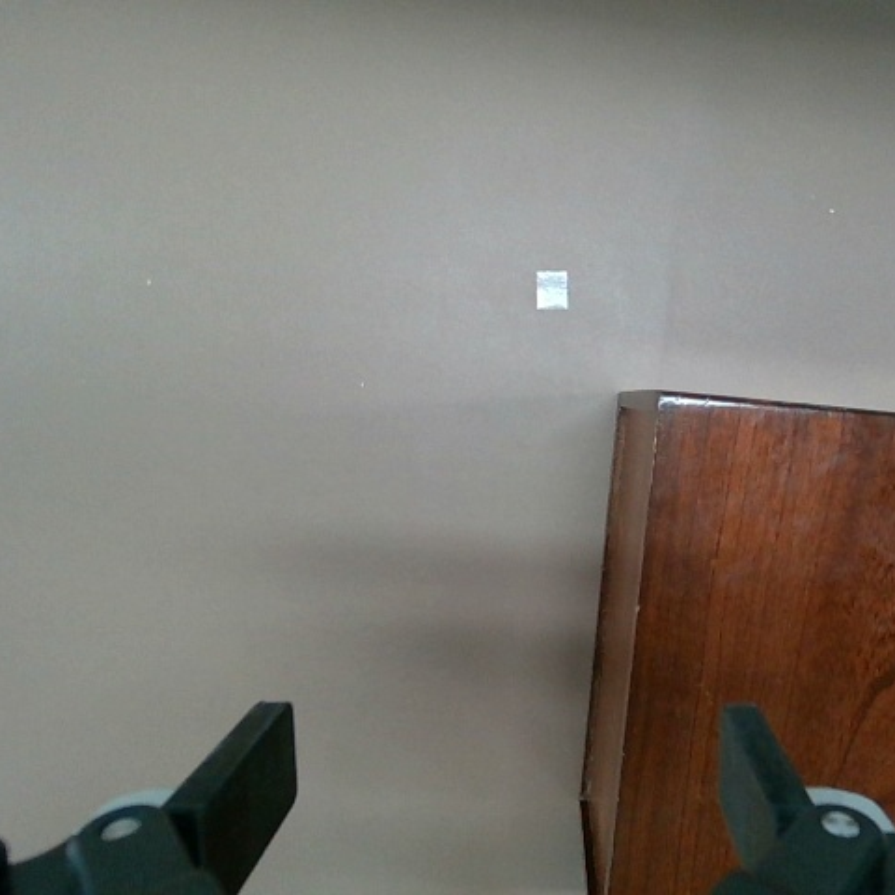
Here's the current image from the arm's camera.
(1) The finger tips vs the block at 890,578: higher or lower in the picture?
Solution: Lower
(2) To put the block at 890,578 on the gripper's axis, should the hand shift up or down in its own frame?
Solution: Down
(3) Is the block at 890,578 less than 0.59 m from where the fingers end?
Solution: Yep
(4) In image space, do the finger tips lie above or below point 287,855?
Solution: Above
